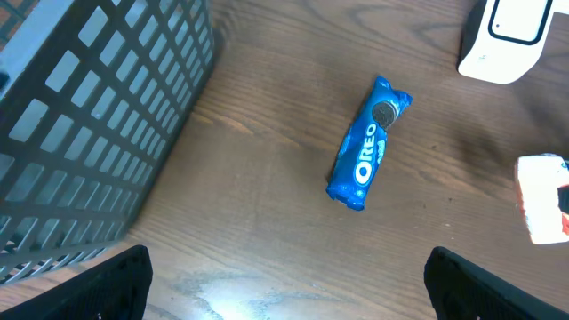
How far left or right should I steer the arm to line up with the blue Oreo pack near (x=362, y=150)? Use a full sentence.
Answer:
To be in line with the blue Oreo pack near (x=362, y=150), the fingertips should slide 101 millimeters to the right.
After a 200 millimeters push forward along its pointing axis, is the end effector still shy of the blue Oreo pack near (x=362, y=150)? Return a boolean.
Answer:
true
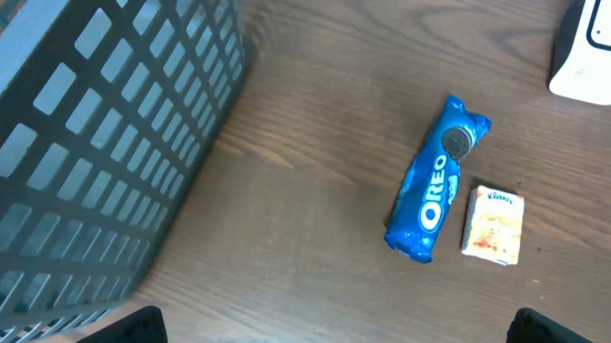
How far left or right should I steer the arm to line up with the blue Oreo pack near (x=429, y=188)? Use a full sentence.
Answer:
To be in line with the blue Oreo pack near (x=429, y=188), the fingertips should slide 101 millimeters to the right.
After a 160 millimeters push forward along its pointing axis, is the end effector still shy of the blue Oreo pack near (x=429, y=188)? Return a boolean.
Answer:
true
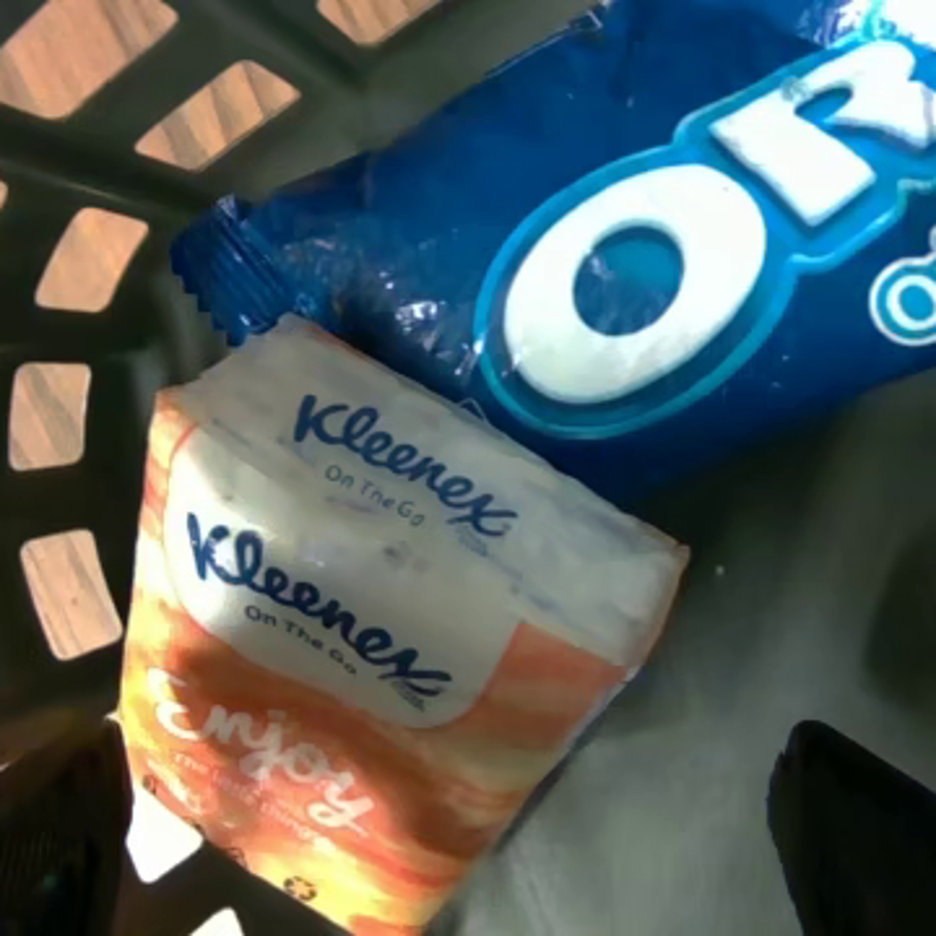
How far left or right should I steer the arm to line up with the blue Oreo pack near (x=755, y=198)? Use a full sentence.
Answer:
To be in line with the blue Oreo pack near (x=755, y=198), the fingertips should slide 33 millimeters to the right.
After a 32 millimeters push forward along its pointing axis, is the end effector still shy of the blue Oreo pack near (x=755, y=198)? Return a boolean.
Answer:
false
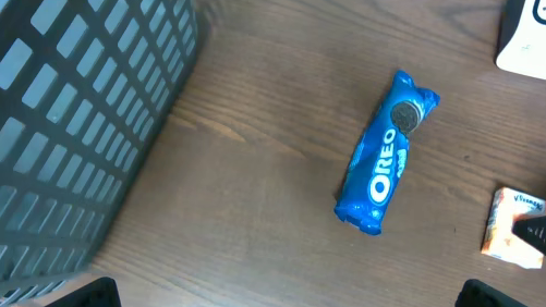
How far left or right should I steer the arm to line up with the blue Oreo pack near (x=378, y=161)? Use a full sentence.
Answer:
To be in line with the blue Oreo pack near (x=378, y=161), the fingertips should slide 101 millimeters to the right.
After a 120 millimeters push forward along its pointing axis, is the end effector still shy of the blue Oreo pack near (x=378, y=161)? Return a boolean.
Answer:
true
